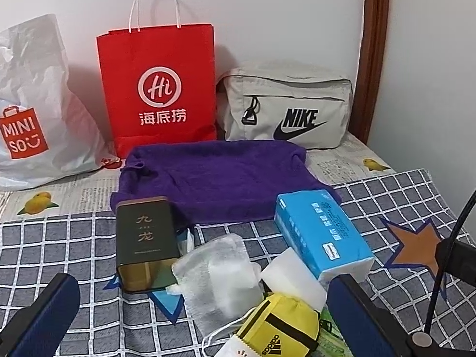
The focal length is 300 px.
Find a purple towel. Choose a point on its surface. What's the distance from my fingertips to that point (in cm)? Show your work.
Where the fingertips would meet: pixel (203, 268), depth ≈ 13.1 cm
Purple towel: pixel (213, 181), depth ≈ 55.6 cm
Ahead = object depth - fingertip depth = 55.6 - 13.1 = 42.5 cm
Right of the fingertips ≈ 1.8 cm
Down from the fingertips ≈ -5.3 cm
Total distance = √(ahead² + right² + down²) = √(42.5² + 1.8² + (-5.3)²) = 42.9 cm
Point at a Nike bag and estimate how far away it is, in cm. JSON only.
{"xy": [291, 101], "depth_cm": 61.6}
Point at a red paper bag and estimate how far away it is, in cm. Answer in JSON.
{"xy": [156, 70], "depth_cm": 53.5}
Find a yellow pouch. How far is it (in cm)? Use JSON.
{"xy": [282, 329], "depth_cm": 27.9}
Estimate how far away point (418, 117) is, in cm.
62.6
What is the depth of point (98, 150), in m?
0.591
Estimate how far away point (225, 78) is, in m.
0.623
